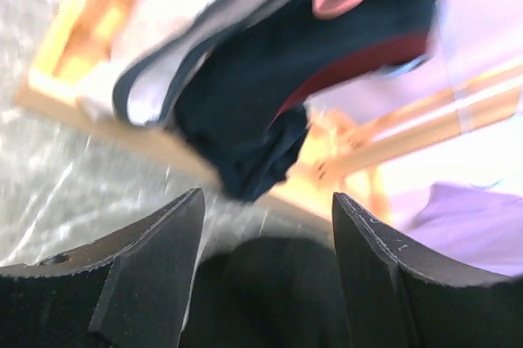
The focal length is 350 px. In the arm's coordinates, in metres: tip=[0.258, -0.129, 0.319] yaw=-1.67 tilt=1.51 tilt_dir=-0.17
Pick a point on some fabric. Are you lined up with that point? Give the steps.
Fabric: pixel (261, 65)
Spot straight below the gripper: (16, 296)
Error right in the picture ≈ 0.043 m
Error up in the picture ≈ 0.161 m
Picture right, in the arm's axes = (cos(yaw), sin(yaw)) = (cos(-1.67), sin(-1.67)) = (-0.099, -0.995)
Picture up, in the arm's axes = (-sin(yaw), cos(yaw)) = (0.995, -0.099)
Move = error right × picture right + error up × picture up = 0.043 × (-0.099, -0.995) + 0.161 × (0.995, -0.099) = (0.156, -0.059) m
Goal = tip + move = (0.258, -0.129) + (0.156, -0.059) = (0.414, -0.188) m
Length of the move = √(0.156² + (-0.059)²) = 0.167 m
Lined up (within 0.02 m)? 0.167 ≥ 0.02, so no
